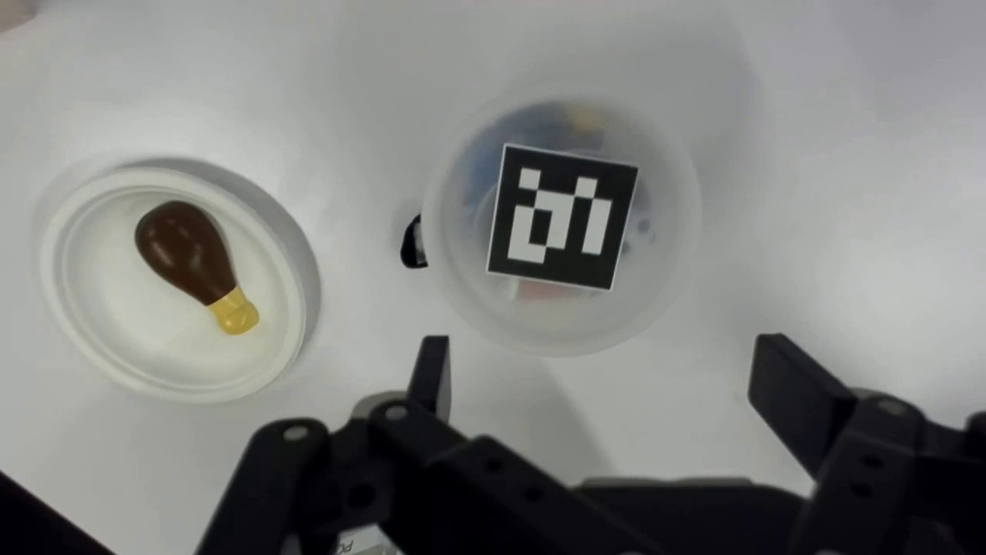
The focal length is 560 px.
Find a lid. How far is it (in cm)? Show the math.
Pixel: (556, 141)
Edges: (432, 180), (687, 265)
Span in pixels = √((687 − 432)² + (265 − 180)²) = 269 px
Real span ≈ 12.1 cm
Distance from the camera = focal length × real span ÷ span in pixels = 560 × 12.1 ÷ 269 = 25.2 cm
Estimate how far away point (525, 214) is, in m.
0.24
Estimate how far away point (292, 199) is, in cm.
32.4
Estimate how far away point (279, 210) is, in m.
0.33
